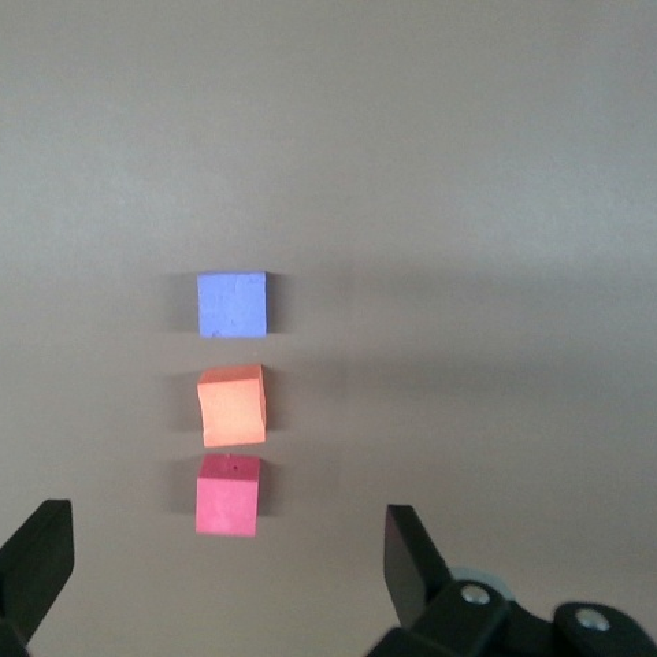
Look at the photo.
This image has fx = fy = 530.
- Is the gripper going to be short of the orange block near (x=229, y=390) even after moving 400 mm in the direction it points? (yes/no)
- No
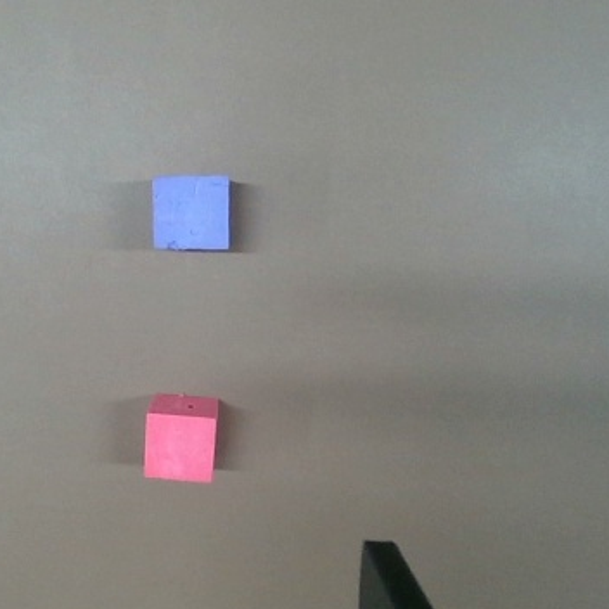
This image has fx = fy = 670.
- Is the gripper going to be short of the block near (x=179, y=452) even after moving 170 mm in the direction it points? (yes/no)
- Yes
